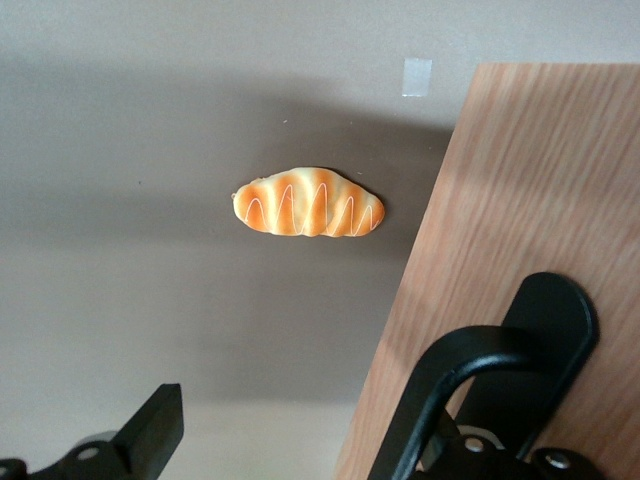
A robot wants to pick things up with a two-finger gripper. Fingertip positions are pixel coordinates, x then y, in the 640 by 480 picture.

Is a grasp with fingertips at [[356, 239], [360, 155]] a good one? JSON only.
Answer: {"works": false, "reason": "off_balance"}

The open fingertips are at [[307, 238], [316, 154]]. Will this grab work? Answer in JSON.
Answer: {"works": true}

